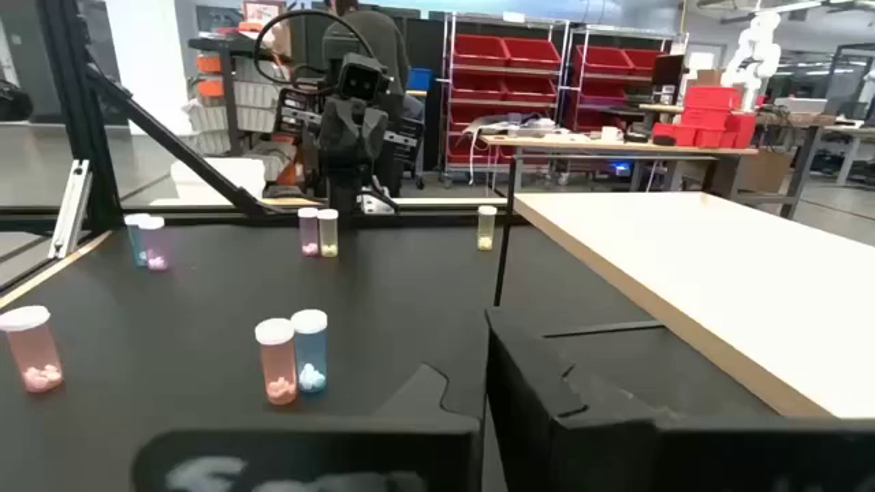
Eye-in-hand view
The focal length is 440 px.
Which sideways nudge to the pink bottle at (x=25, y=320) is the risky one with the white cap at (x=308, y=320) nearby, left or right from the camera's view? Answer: right
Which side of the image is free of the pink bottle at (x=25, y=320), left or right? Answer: right
